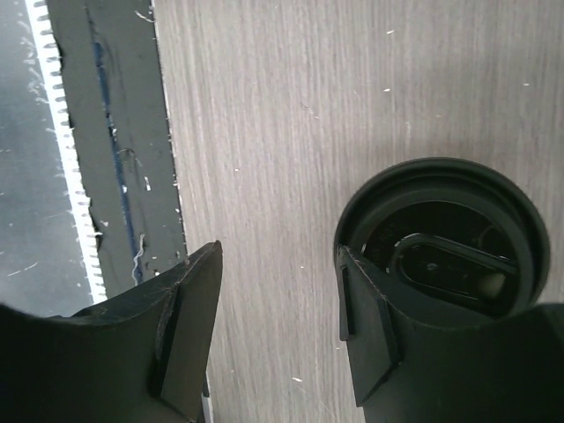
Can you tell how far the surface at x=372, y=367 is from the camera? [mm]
88mm
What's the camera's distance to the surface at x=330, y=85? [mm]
235mm
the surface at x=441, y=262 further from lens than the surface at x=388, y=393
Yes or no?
Yes
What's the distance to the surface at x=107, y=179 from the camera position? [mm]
318mm
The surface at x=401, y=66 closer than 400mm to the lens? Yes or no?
Yes
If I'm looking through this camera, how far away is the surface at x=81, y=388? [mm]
53mm
